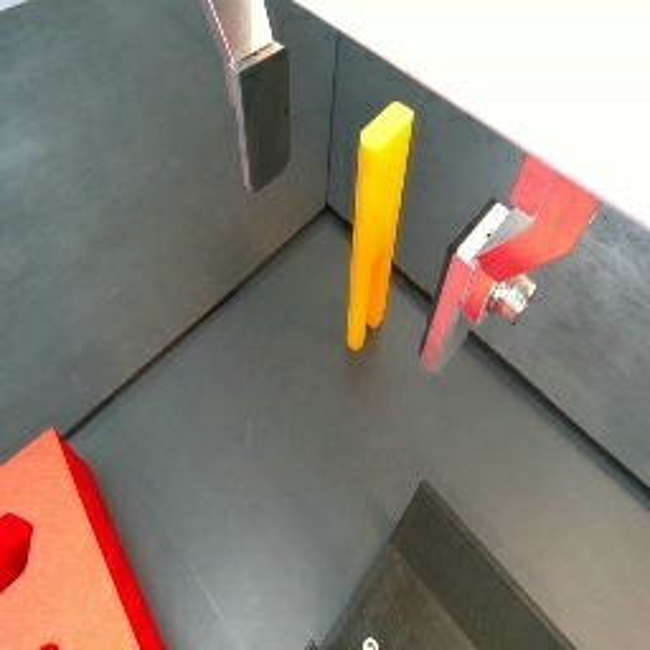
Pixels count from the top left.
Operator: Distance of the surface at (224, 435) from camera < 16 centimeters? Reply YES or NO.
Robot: NO
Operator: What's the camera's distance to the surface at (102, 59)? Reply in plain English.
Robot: The surface at (102, 59) sits 30.0 centimeters from the camera.
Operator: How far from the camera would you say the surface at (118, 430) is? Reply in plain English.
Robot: Relative to the camera, the surface at (118, 430) sits at a depth of 30.8 centimeters.
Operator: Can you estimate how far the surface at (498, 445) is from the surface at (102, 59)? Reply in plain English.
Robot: The estimated distance from the surface at (498, 445) to the surface at (102, 59) is 37.3 centimeters.
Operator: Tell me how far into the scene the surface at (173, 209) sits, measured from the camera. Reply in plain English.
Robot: The distance from the camera to the surface at (173, 209) is 33.0 centimeters.
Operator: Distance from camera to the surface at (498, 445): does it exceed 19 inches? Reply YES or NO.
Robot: NO
